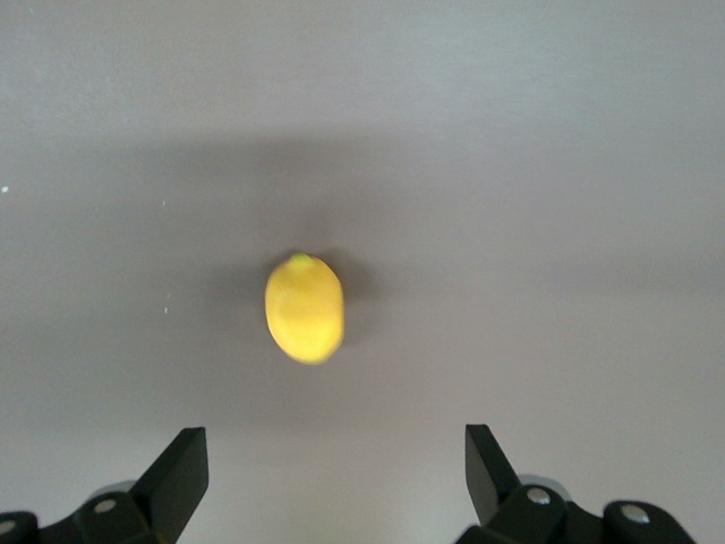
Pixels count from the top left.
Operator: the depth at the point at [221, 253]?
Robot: 36.9 centimetres.
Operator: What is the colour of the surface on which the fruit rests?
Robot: The surface is grey.
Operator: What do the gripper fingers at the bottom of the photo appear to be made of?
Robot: Black plastic or coated metal
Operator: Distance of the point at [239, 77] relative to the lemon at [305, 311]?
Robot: 17.9 centimetres.
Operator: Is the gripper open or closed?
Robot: The gripper is open.
